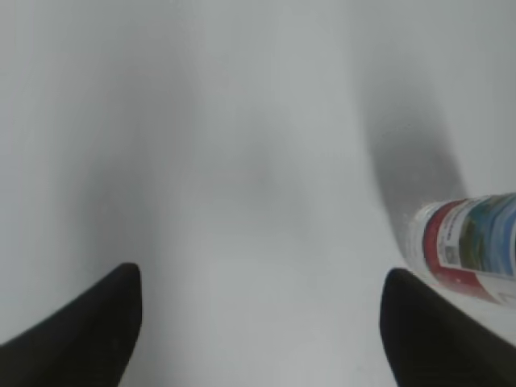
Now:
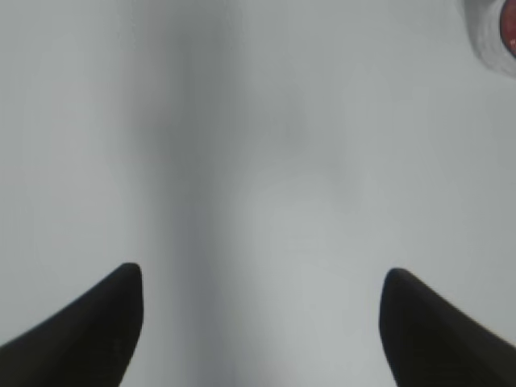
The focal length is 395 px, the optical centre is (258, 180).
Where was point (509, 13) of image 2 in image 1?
[430, 245]
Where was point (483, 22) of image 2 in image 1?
[407, 234]
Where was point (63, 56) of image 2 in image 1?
out of view
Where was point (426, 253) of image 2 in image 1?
out of view
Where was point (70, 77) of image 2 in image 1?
out of view
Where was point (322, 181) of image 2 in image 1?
out of view
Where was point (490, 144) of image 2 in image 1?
hidden
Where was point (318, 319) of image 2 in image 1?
out of view
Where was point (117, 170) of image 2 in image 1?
out of view
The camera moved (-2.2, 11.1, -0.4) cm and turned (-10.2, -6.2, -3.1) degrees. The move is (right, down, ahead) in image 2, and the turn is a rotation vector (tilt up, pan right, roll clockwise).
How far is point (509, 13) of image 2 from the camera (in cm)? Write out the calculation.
Match in image 1: (430, 245)
Lens distortion: small
Corrected for the turn = (430, 245) rotated by (10.2, 6.2, 3.1) degrees = (478, 186)
Shift in y = 186 − 13 = 173 px
Pixels from centre = 186 − 180 = 6 px
Depth = (focal length × move down − pixels from centre × move ahead) ÷ shift = (395 × 11.1 − 6 × (-0.4)) ÷ 173 = (4384.5 − (-2.4)) ÷ 173 = 4386.9 ÷ 173 = 25.4 cm
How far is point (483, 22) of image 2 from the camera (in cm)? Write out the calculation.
Match in image 1: (407, 234)
Lens distortion: small
Corrected for the turn = (407, 234) rotated by (10.2, 6.2, 3.1) degrees = (455, 174)
Shift in y = 174 − 22 = 152 px
Pixels from centre = 174 − 180 = -6 px
Depth = (focal length × move down − pixels from centre × move ahead) ÷ shift = (395 × 11.1 − (-6) × (-0.4)) ÷ 152 = (4384.5 − 2.4) ÷ 152 = 4382.1 ÷ 152 = 28.8 cm
